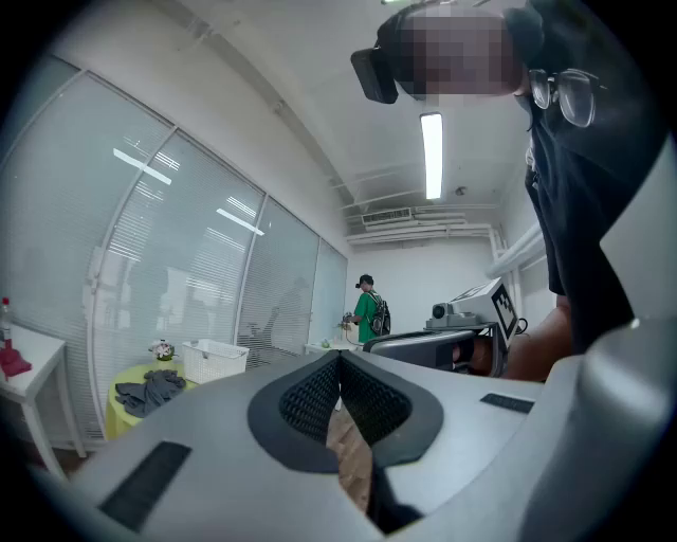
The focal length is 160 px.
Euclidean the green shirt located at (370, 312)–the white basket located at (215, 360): 1.55 m
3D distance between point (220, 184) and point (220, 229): 0.40 m
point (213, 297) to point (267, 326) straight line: 0.62 m
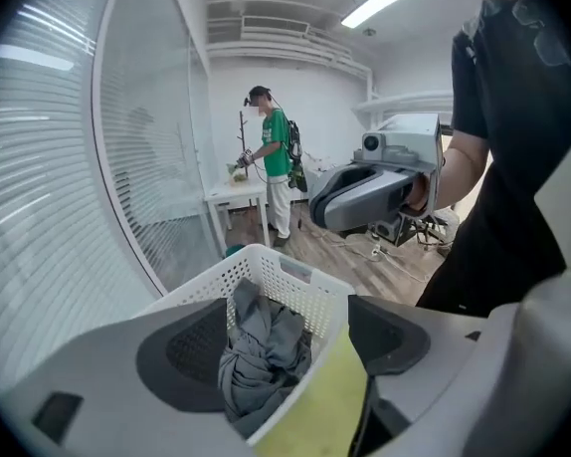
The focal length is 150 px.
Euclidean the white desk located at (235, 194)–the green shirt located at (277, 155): 0.58 m
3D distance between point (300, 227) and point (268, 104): 1.79 m
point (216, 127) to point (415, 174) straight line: 2.59 m
